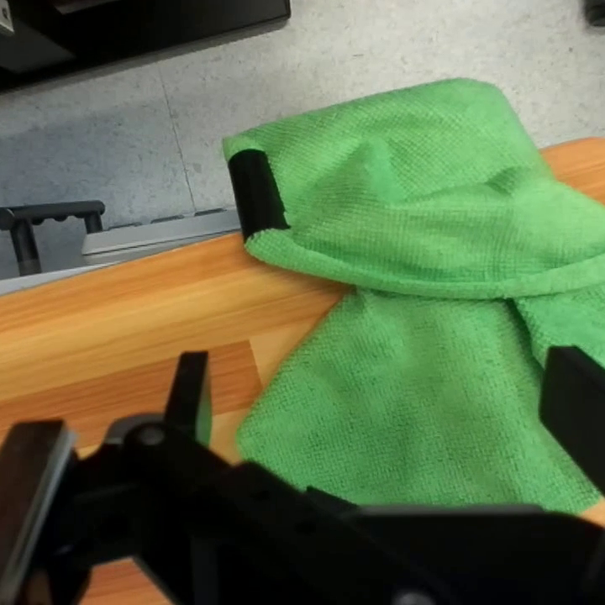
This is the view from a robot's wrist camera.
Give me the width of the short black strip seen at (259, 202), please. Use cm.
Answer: 2.0 cm
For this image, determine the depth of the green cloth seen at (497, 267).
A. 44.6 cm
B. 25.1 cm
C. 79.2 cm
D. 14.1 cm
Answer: B. 25.1 cm
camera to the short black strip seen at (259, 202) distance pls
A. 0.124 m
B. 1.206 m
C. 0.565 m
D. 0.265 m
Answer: D. 0.265 m
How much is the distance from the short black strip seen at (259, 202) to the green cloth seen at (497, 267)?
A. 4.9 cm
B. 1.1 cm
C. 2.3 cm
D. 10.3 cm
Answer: D. 10.3 cm
